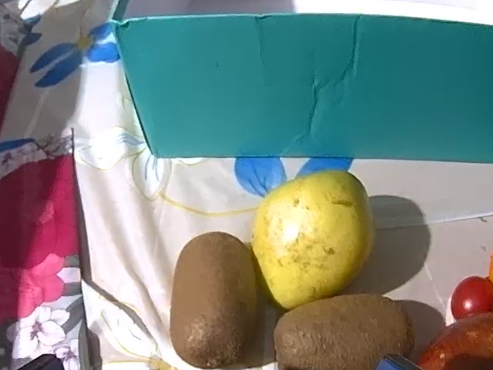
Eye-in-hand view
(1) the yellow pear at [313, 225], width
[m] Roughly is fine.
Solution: 0.06m
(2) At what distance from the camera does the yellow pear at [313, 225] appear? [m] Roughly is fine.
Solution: 0.22m
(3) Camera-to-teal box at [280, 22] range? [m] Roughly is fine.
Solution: 0.23m
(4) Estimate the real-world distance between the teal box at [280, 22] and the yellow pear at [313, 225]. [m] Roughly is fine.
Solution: 0.10m
